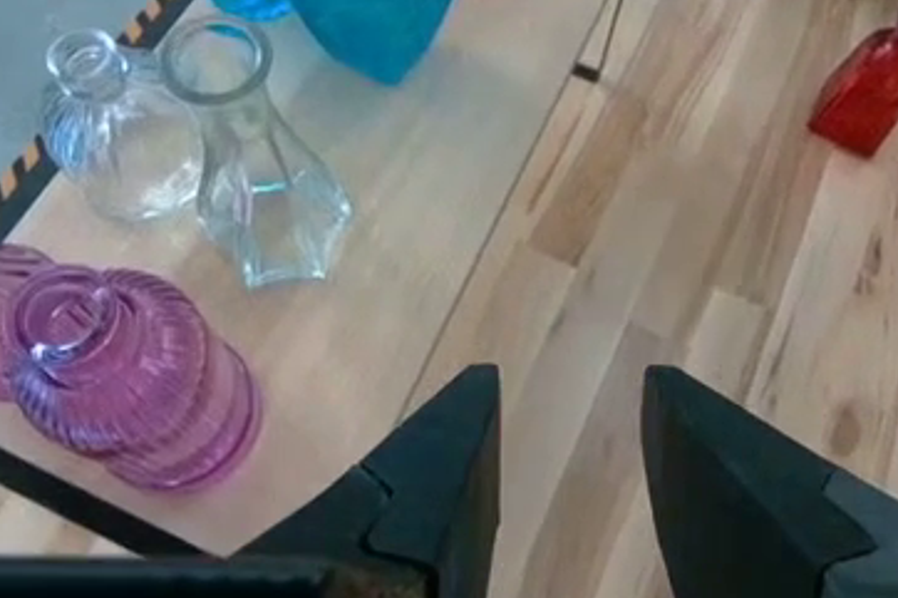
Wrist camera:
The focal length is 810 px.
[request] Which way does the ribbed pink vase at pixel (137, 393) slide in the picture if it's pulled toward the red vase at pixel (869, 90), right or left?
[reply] right
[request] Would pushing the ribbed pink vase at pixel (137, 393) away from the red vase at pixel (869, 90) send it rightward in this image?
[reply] no
